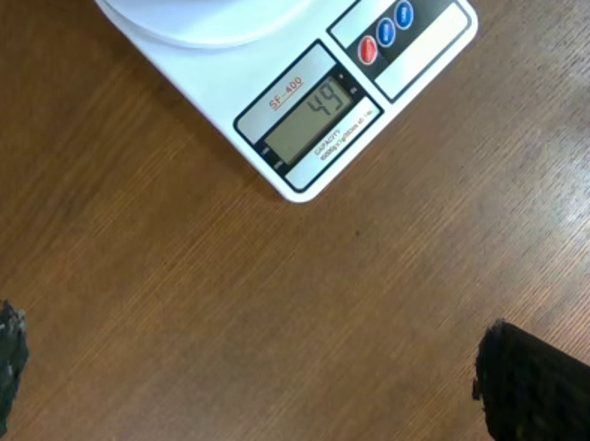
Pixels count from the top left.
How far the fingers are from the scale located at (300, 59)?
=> About 200 mm from the scale located at (300, 59).
